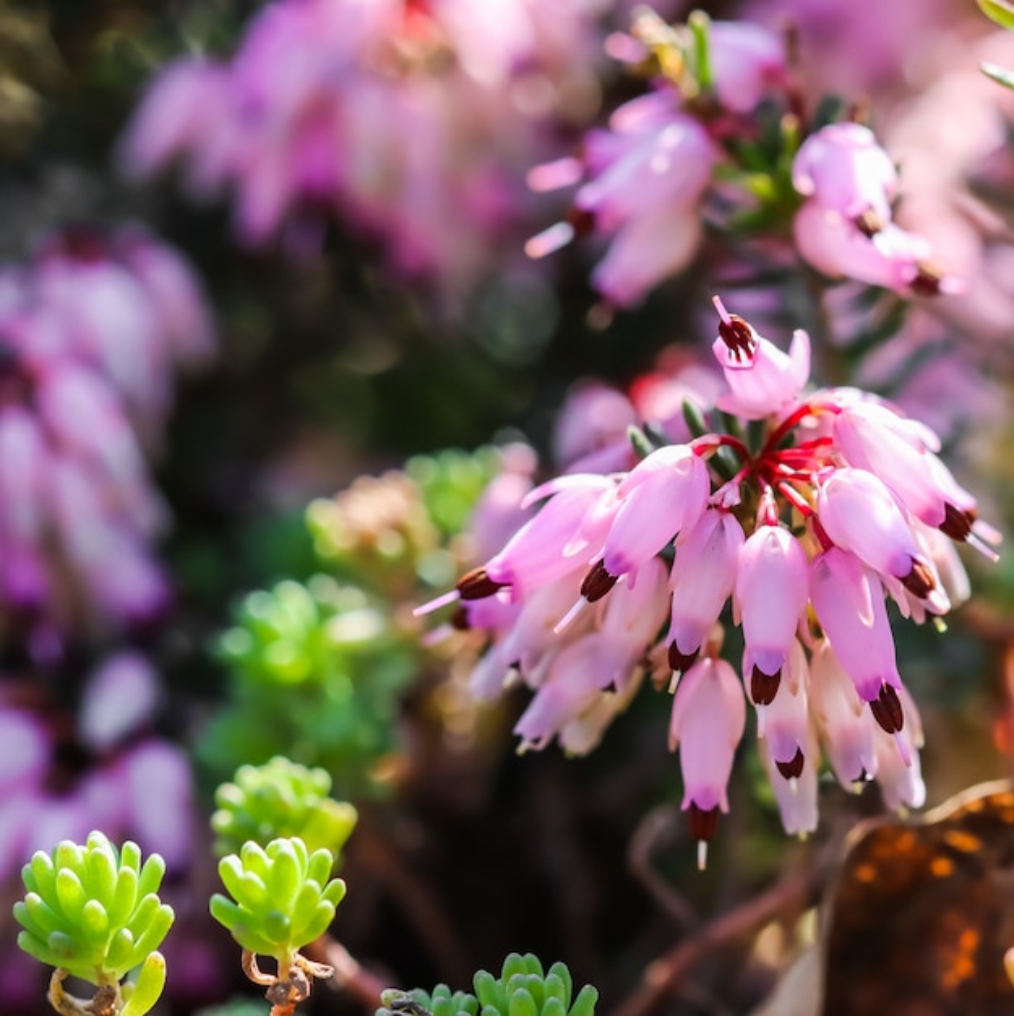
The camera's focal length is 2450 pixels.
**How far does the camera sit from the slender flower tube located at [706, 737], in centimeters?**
10.9 centimeters

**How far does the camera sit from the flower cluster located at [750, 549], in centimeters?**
10.2 centimeters

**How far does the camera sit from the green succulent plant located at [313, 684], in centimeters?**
14.5 centimeters

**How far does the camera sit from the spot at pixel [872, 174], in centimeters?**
11.9 centimeters

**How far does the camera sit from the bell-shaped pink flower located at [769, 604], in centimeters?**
10.1 centimeters

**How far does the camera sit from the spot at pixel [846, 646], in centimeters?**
10.3 centimeters

